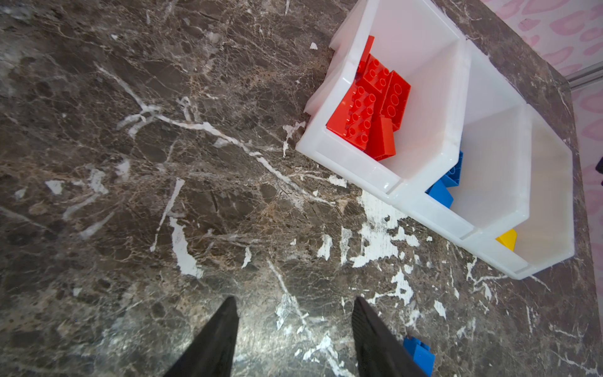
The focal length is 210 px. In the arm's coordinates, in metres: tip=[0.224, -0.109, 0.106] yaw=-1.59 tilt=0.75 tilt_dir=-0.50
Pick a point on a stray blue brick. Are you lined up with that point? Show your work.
Stray blue brick: pixel (417, 348)
Going straight down, the gripper lands at: (246, 270)
Gap right in the image ≈ 0.185 m
Gap up in the image ≈ -0.085 m
Image right, in the arm's axes = (cos(yaw), sin(yaw)) = (cos(-1.59), sin(-1.59)) = (-0.019, -1.000)
Image up, in the arm's axes = (-sin(yaw), cos(yaw)) = (1.000, -0.019)
Move = gap right · image right + gap up · image up = 0.185 · (-0.019, -1.000) + (-0.085) · (1.000, -0.019) = (-0.089, -0.183) m
Target = tip + move = (0.224, -0.109) + (-0.089, -0.183) = (0.135, -0.292) m
Length of the move = √((-0.089)² + (-0.183)²) = 0.203 m
Lined up (within 0.02 m)? 0.203 ≥ 0.02, so no
